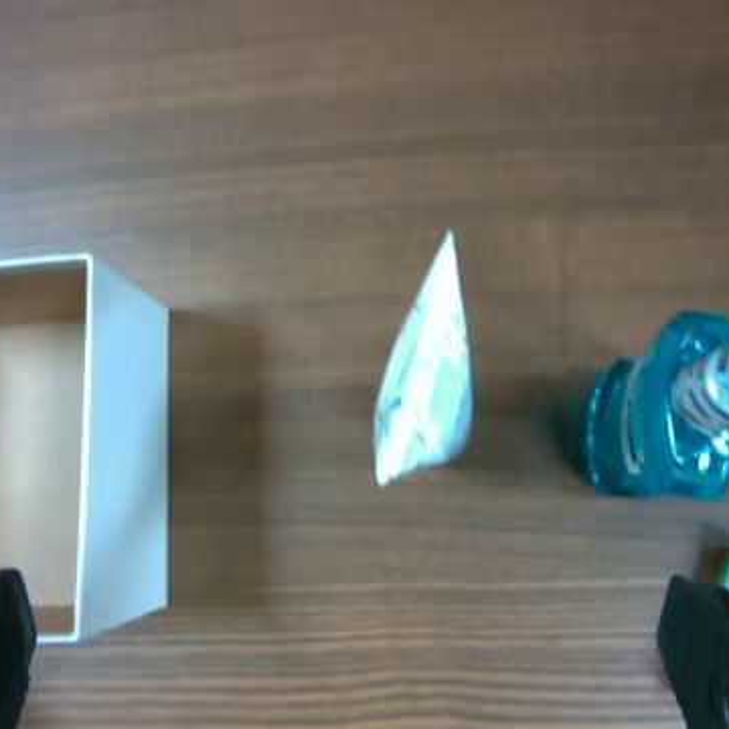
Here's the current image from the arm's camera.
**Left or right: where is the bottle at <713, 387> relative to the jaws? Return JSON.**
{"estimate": "right"}

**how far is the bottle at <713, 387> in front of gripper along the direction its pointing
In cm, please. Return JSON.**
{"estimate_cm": 12.4}

